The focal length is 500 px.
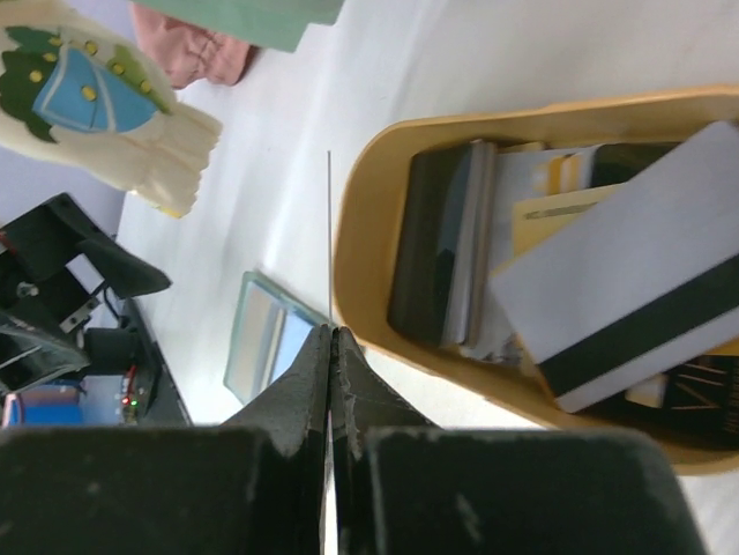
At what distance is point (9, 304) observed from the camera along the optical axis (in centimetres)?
35.8

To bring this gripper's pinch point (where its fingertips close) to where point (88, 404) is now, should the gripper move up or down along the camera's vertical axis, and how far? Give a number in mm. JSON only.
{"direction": "down", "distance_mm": 211}

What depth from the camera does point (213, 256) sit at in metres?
0.490

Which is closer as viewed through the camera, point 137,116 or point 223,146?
point 137,116

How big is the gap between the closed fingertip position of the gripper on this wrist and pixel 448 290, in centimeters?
7.9

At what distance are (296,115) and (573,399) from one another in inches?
11.89

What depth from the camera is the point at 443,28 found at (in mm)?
271

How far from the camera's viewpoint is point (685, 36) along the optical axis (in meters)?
0.179

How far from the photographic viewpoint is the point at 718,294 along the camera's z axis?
14.6cm

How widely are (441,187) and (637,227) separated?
86 mm

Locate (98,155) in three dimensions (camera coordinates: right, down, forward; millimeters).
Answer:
(-106, -48, 188)

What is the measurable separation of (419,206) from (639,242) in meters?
0.099

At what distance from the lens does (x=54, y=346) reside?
319mm

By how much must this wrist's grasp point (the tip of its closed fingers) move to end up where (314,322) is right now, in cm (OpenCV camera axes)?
(-2.5, 1.2, 17.9)

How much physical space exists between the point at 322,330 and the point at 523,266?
8.3 cm

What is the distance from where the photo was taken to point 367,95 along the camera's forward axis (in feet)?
1.042

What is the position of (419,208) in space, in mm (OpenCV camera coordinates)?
(23, -32, 235)

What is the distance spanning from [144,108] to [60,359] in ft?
0.697

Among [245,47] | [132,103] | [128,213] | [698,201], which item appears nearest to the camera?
[698,201]

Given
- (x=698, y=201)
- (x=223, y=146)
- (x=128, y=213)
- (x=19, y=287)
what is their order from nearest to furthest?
(x=698, y=201) < (x=19, y=287) < (x=223, y=146) < (x=128, y=213)

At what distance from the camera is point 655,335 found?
15.5 cm

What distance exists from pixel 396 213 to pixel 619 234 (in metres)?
0.120

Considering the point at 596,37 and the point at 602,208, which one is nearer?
the point at 602,208

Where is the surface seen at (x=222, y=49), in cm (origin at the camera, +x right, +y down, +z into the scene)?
(-13.5, -20.8, 44.7)

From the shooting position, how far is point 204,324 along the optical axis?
490 mm

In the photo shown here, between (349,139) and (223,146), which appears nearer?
(349,139)

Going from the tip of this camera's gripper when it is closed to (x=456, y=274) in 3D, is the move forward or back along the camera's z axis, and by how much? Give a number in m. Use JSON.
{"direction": "forward", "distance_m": 0.060}
